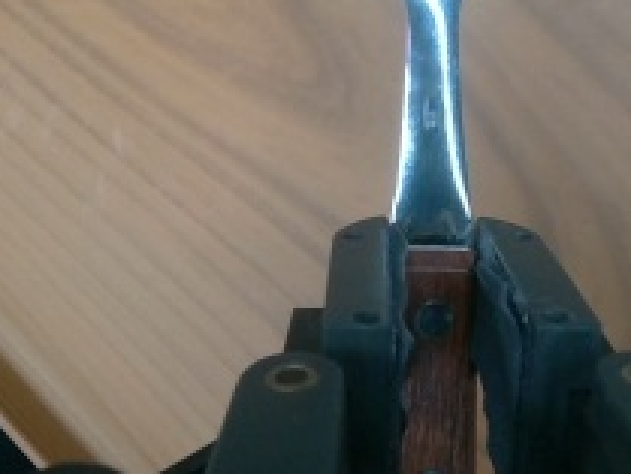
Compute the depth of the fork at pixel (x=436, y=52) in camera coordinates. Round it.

0.09m

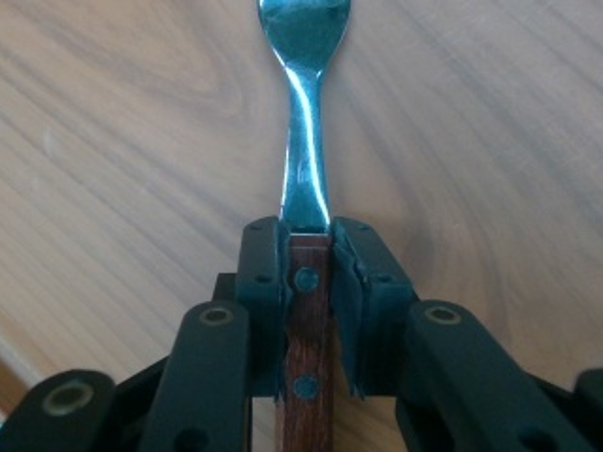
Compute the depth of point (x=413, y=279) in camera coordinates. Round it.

0.11m

